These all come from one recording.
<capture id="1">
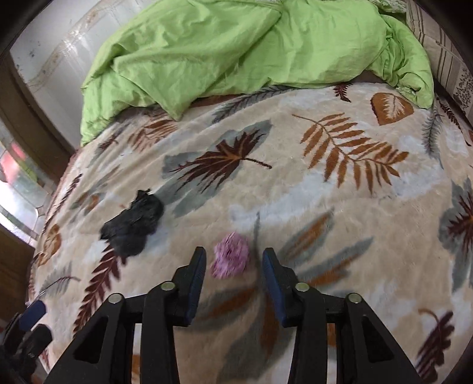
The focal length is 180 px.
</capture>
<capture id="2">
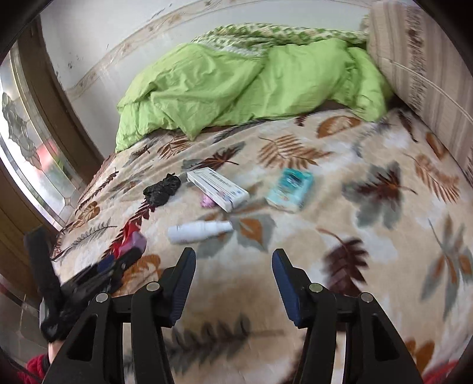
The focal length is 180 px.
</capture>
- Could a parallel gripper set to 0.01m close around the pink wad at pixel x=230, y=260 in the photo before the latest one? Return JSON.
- {"value": false}
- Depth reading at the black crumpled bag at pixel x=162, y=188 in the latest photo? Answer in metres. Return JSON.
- {"value_m": 0.340}
